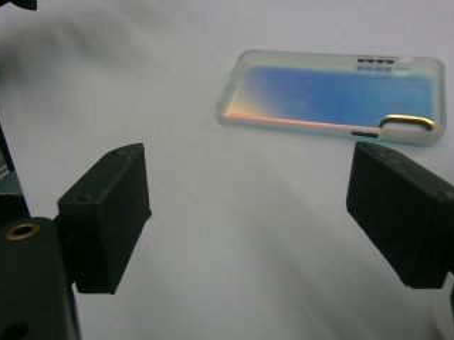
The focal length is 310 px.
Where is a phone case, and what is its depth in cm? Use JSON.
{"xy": [334, 97], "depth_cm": 21.9}
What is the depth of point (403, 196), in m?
0.08
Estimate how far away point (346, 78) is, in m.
0.23
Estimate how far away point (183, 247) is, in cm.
17.8
